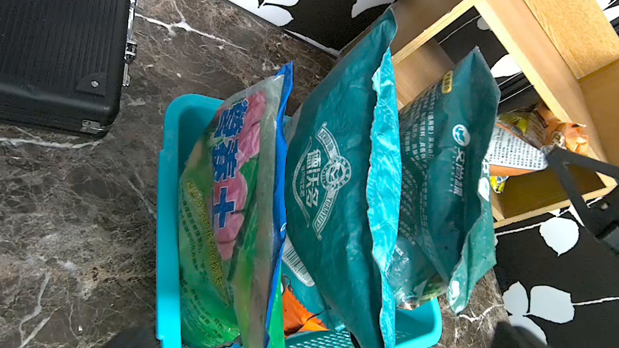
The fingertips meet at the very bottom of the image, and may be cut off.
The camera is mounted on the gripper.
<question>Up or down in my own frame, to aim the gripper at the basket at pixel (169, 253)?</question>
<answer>In the gripper's own frame, the vertical direction toward the basket at pixel (169, 253) is down.</answer>
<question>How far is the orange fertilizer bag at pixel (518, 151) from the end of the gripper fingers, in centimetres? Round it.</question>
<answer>roughly 33 cm</answer>
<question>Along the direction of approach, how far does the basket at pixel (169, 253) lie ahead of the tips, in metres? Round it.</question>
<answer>0.14 m in the pointing direction.</answer>
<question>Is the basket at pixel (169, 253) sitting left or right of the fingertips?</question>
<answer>Left for the basket at pixel (169, 253).</answer>
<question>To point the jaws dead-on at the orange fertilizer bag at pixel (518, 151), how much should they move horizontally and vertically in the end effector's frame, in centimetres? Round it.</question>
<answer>It's 20 cm right and 8 cm down in the gripper's frame.</answer>
